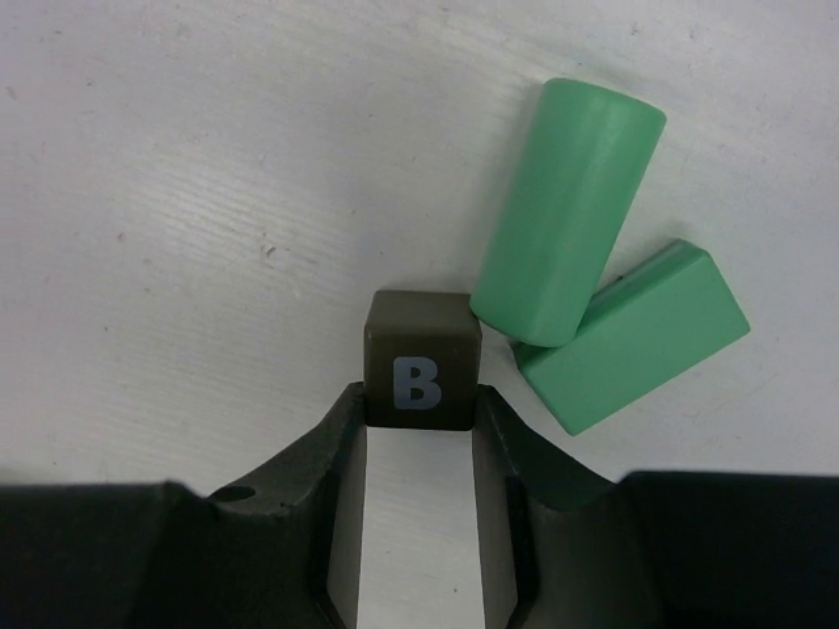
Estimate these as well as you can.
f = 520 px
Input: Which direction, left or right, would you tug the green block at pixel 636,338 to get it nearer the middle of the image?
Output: left
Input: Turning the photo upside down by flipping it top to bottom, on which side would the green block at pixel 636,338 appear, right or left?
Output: right
